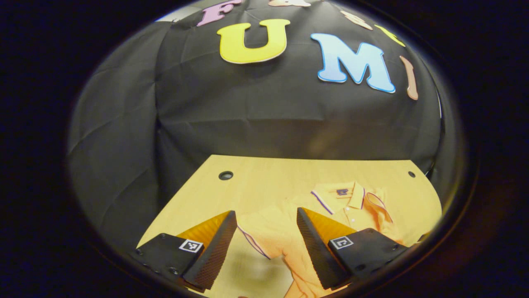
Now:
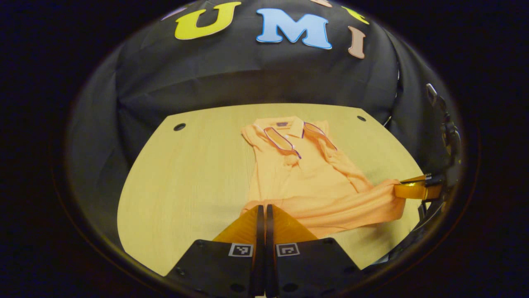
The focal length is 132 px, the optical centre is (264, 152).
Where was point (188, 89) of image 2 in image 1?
[237, 129]
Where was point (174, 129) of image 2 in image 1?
[219, 176]
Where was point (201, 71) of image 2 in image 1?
[254, 110]
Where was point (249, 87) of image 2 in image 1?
[308, 137]
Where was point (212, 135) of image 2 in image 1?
[266, 199]
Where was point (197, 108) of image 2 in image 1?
[245, 152]
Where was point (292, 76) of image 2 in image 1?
[353, 128]
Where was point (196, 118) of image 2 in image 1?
[246, 168]
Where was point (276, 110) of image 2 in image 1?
[336, 169]
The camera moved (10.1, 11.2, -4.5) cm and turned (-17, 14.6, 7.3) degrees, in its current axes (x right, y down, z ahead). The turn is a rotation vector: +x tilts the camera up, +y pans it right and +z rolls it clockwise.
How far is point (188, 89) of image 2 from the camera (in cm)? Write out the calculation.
In image 1: (237, 129)
Lens distortion: too large to triangulate
Depth by eye: about 51.0 cm
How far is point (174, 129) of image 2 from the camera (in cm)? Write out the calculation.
In image 1: (219, 176)
Lens distortion: too large to triangulate
Depth by eye: about 46.7 cm
